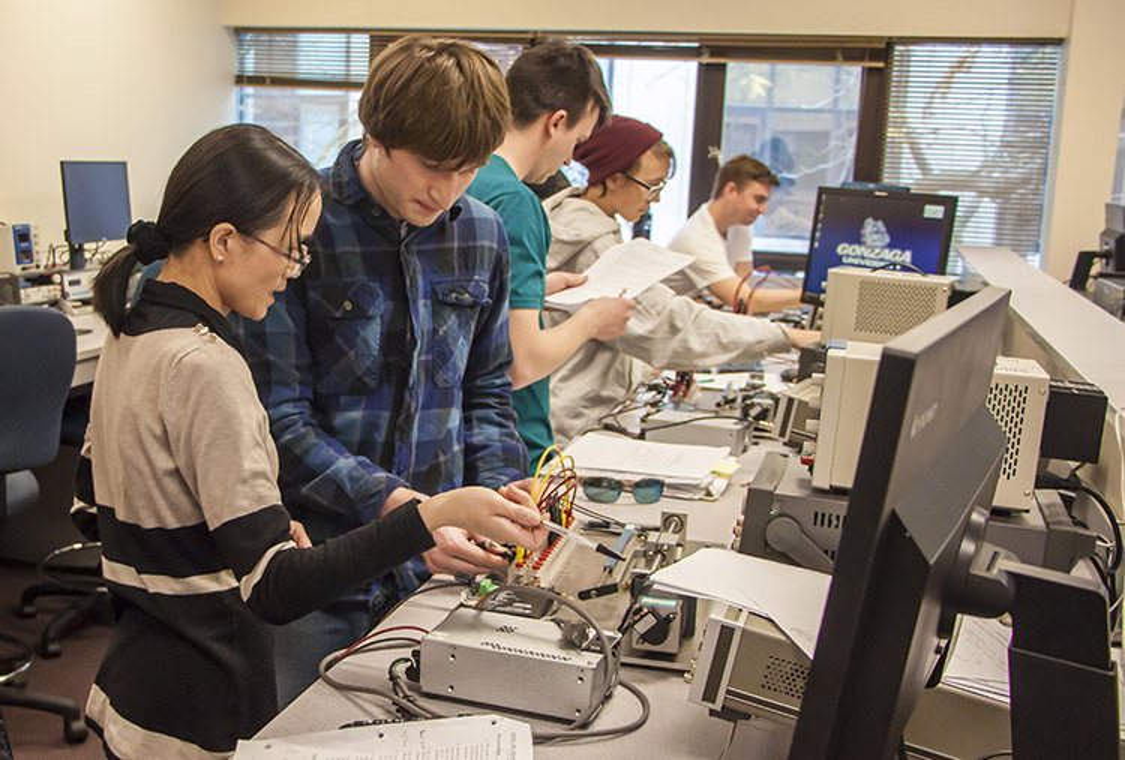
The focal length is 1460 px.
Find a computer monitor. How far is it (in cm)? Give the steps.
Position in the image: (876, 233)
Edge pixels: (809, 245), (953, 219)
Size in the image = √((953 − 809)² + (245 − 219)²) = 146 px
Physical size ≈ 37.3 cm
Distance = focal length × physical size / size in the image = 1460 × 37.3 / 146 = 373.0 cm
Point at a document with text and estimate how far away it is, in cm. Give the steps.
Position in the image: (621, 273)
Edge pixels: (546, 303), (687, 254)
Size in the image = √((687 − 546)² + (303 − 254)²) = 149 px
Physical size ≈ 30.2 cm
Distance = focal length × physical size / size in the image = 1460 × 30.2 / 149 = 295.9 cm
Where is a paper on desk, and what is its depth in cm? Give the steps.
Position in the image: (755, 589)
Edge pixels: (657, 570), (822, 610)
Size in the image = √((822 − 657)² + (610 − 570)²) = 170 px
Physical size ≈ 18.3 cm
Distance = focal length × physical size / size in the image = 1460 × 18.3 / 170 = 157.2 cm
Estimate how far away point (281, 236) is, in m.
1.78
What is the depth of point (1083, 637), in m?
1.28
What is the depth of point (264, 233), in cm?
176.7
